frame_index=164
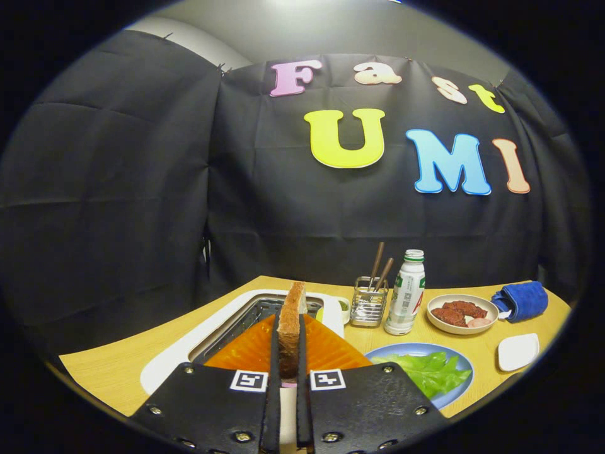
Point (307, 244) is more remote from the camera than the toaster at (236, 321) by 550 mm.
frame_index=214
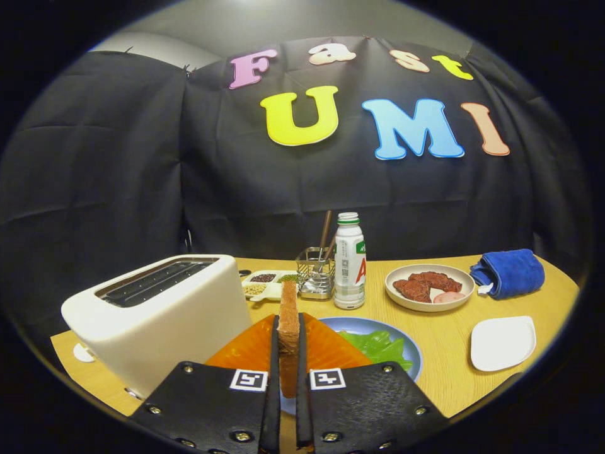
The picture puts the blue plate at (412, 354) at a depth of 179 mm.
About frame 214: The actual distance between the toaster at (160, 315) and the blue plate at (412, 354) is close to 271 mm.
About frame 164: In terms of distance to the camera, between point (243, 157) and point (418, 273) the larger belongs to point (243, 157).
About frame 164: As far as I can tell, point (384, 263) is 662 mm from the camera.
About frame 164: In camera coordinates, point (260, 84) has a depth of 769 mm.
